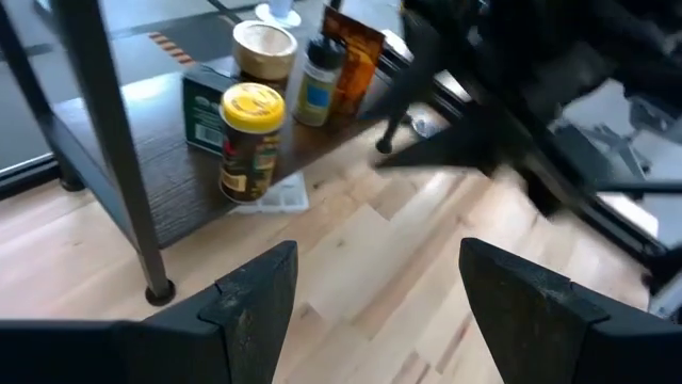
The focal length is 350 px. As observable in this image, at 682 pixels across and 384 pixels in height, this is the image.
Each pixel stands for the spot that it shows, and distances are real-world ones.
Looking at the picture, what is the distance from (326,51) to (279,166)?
0.132 meters

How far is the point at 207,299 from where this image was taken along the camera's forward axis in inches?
2.66

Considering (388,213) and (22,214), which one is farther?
(388,213)

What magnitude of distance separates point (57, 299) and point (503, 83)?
17.37 inches

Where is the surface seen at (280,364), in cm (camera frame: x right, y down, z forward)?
(-6.7, 18.1, 36.8)

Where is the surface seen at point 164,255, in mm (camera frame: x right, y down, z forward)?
(-208, 70, 401)

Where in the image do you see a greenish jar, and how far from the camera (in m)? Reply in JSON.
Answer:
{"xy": [318, 79], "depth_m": 0.380}

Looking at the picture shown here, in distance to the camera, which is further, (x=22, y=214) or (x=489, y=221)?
(x=489, y=221)

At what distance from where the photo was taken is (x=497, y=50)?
0.648 feet

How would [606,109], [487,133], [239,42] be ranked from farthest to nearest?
[606,109]
[239,42]
[487,133]

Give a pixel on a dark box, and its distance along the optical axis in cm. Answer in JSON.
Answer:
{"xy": [203, 107], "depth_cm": 32.8}

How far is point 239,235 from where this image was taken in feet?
1.455

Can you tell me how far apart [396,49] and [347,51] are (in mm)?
496

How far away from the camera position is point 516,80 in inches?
7.61

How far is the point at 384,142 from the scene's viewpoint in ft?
2.011

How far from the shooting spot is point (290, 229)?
47.1 centimetres

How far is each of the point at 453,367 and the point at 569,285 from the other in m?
0.407

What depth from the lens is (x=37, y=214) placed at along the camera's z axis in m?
0.387

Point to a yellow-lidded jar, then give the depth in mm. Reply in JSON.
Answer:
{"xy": [250, 139], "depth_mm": 276}

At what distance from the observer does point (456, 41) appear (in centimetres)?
21.3

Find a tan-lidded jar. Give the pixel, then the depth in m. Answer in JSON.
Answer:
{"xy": [264, 48], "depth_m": 0.317}
